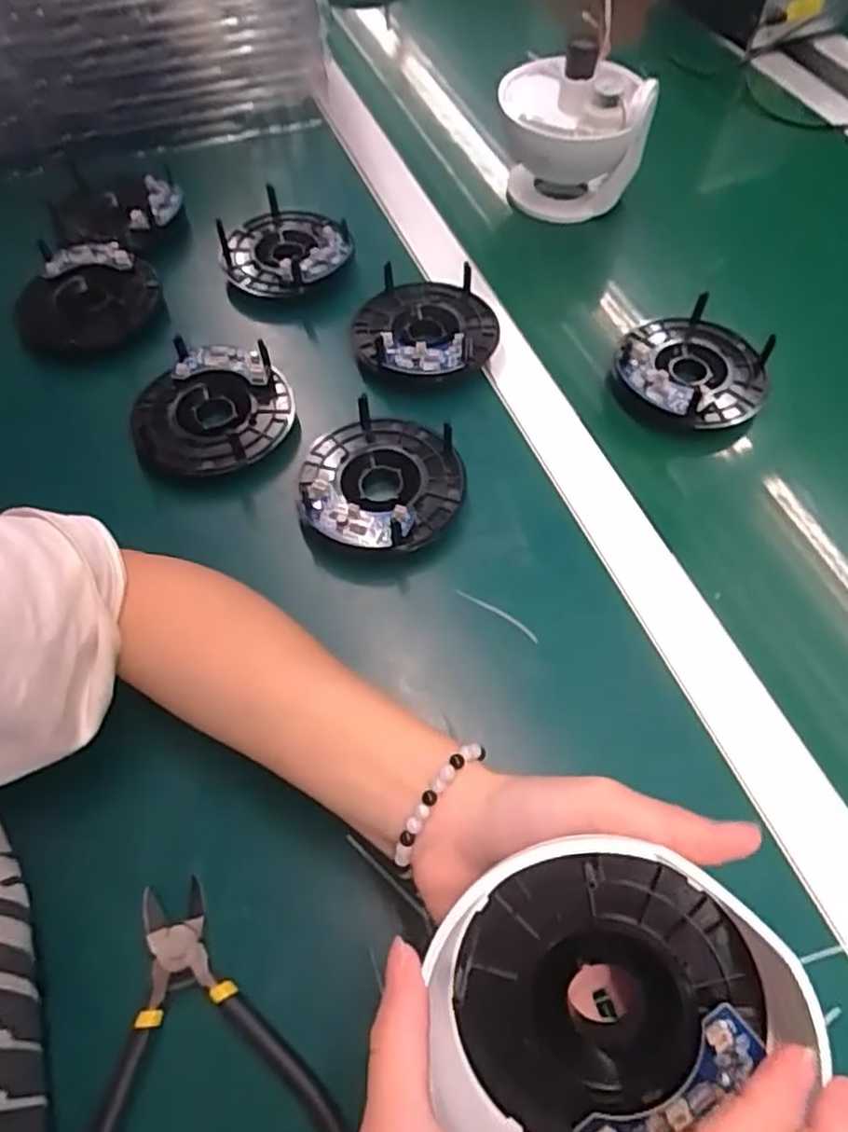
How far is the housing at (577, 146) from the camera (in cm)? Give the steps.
Opposite edges: (568, 47), (568, 225)
Actual span ≈ 14.5 cm
Apparent span = 225 - 47 = 178 px
Focal length ≈ 690 px
Distance = focal length × actual span / apparent span = 690 × 14.5 / 178 = 56.2 cm
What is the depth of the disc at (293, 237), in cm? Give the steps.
Opposite edges: (218, 241), (353, 242)
Actual span ≈ 10.3 cm
Apparent span = √((353 - 218)² + (242 - 241)²) = 135 px
Distance = focal length × actual span / apparent span = 690 × 10.3 / 135 = 52.6 cm
